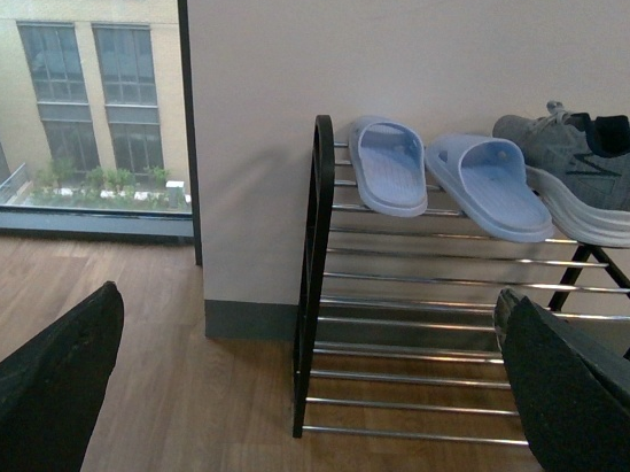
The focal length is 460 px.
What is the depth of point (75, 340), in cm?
7.9
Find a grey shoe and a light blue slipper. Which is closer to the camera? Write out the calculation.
Grey shoe: pixel (576, 155), depth ≈ 49.8 cm
Light blue slipper: pixel (387, 151), depth ≈ 60.4 cm
Depths: 49.8 < 60.4
Closer to the camera: grey shoe
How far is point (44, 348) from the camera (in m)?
0.075
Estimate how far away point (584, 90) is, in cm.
59.7
